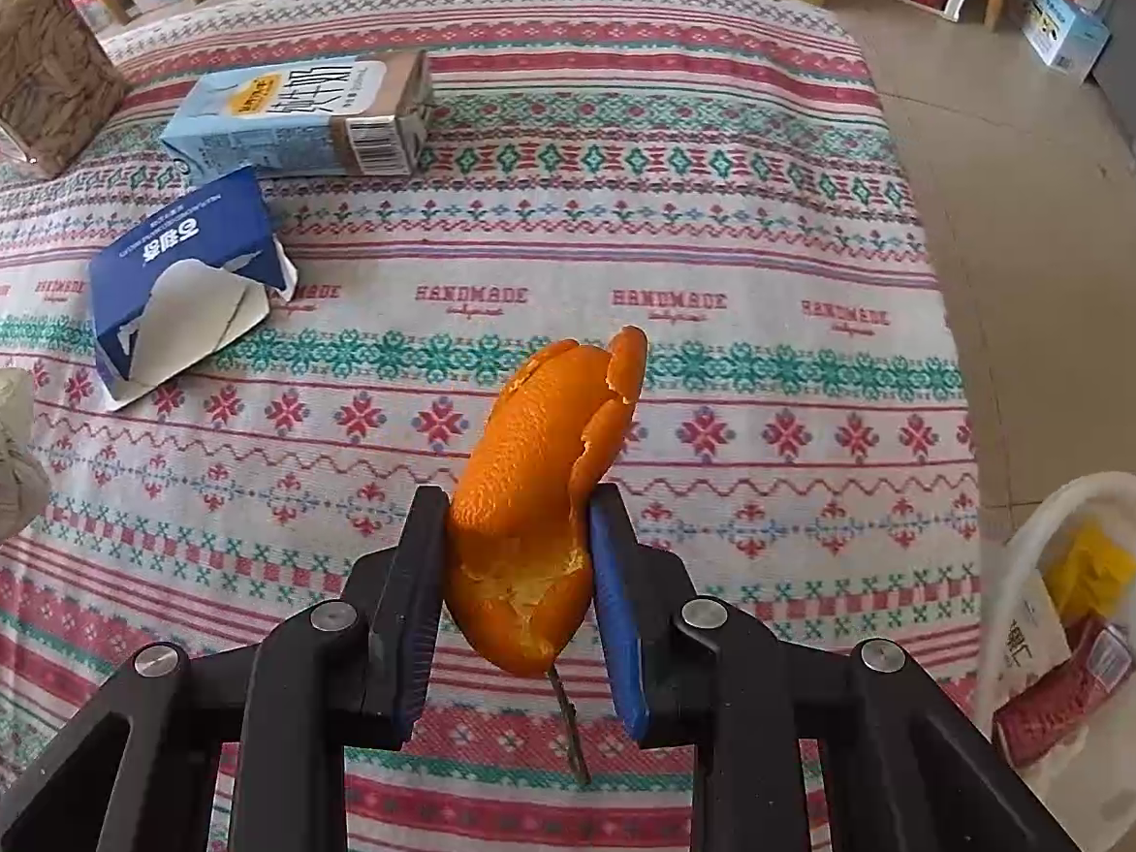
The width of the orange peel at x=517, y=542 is 0.025 m.
